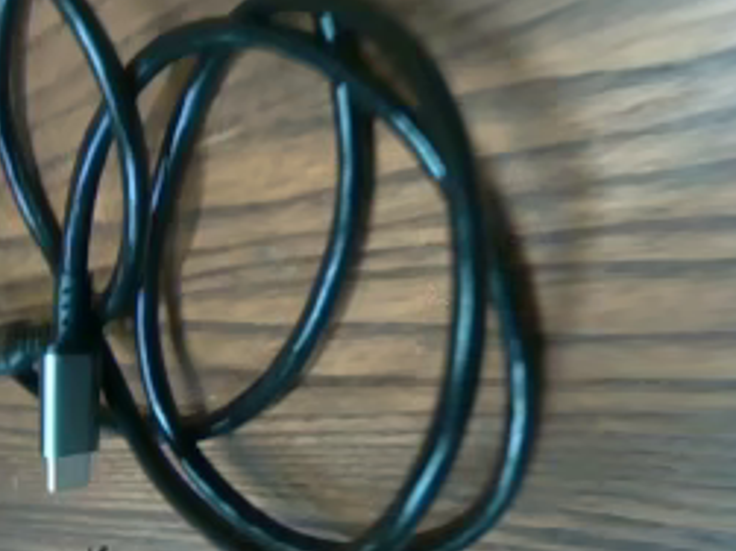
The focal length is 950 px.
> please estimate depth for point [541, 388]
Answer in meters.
0.144 meters
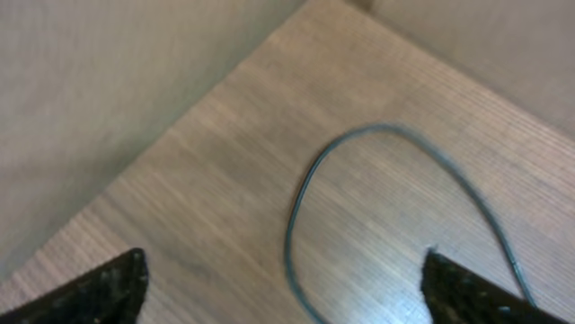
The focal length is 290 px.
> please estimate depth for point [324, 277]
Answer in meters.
0.197 meters
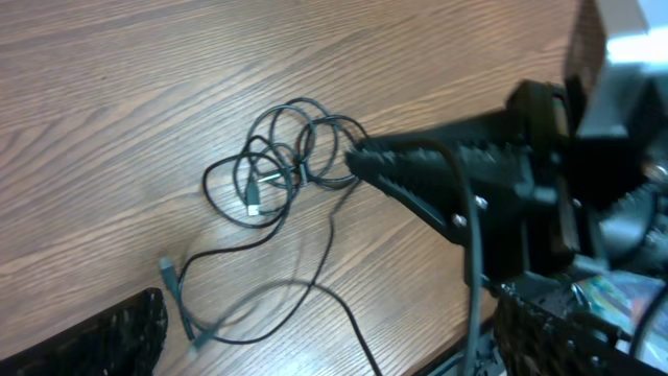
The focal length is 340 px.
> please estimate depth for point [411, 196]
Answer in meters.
0.179 meters
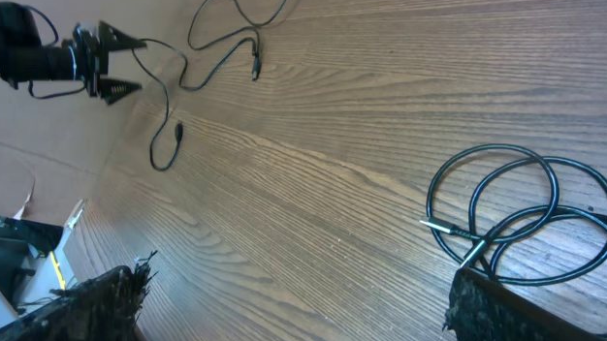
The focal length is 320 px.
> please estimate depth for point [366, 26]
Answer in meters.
0.426 meters
